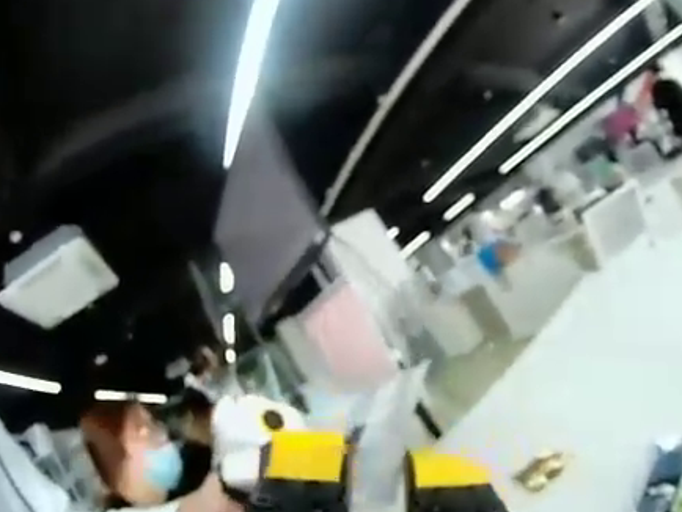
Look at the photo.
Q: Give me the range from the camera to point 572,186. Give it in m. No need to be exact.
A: Depth: 4.01 m.
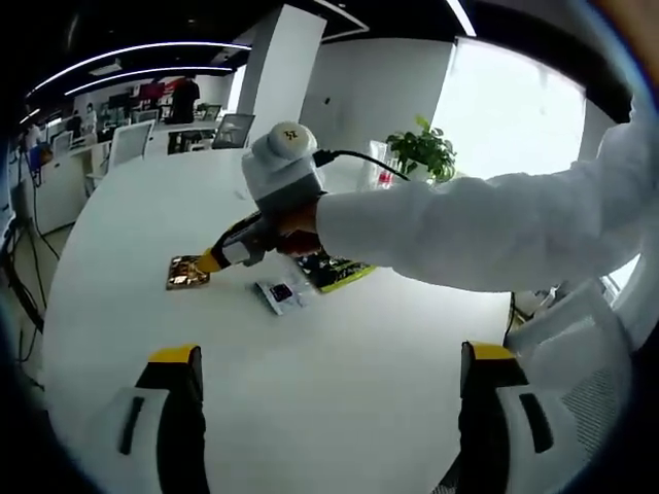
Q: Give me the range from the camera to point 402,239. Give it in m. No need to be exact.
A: Depth: 0.17 m.
